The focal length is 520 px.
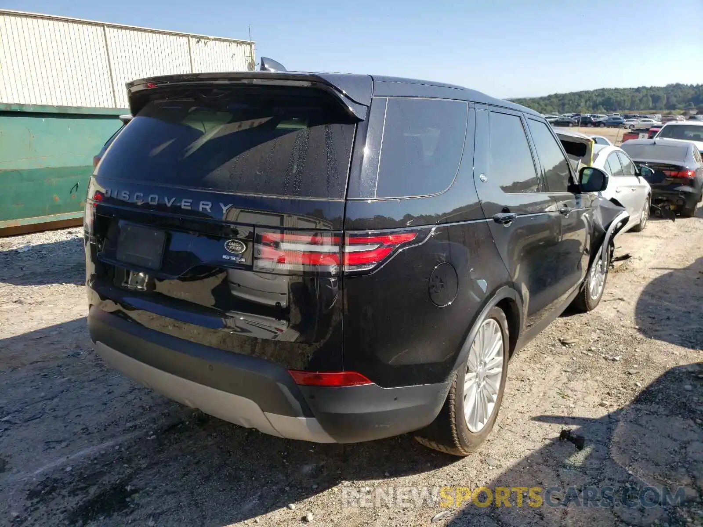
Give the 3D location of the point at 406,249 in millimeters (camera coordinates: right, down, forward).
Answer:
(234, -59, 2199)

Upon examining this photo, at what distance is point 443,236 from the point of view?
2.38 m

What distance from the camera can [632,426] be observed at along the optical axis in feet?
10.6

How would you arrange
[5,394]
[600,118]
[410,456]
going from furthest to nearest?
1. [600,118]
2. [5,394]
3. [410,456]

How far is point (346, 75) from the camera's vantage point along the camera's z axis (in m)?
2.28

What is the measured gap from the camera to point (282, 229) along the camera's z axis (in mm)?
2029

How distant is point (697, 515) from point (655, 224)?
356 inches

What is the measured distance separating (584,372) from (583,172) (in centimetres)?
176

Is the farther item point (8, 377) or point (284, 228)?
point (8, 377)

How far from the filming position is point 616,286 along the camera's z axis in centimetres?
621

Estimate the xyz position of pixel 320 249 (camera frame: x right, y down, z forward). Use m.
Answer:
(-0.12, -0.05, 2.02)

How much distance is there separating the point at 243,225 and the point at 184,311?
50 centimetres

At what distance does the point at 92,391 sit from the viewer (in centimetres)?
353

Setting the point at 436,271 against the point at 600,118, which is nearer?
the point at 436,271

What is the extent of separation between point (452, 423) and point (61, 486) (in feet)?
6.54

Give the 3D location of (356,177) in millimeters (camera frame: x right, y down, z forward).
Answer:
(22, -349, 2105)

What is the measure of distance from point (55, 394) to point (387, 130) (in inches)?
113

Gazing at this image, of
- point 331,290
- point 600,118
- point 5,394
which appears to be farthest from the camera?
point 600,118

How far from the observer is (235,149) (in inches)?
88.1

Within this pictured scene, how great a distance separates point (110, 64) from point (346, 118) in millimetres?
17662

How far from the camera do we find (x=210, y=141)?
2.33 m

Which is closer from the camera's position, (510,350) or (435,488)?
(435,488)

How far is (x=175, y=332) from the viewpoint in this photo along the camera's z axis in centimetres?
231
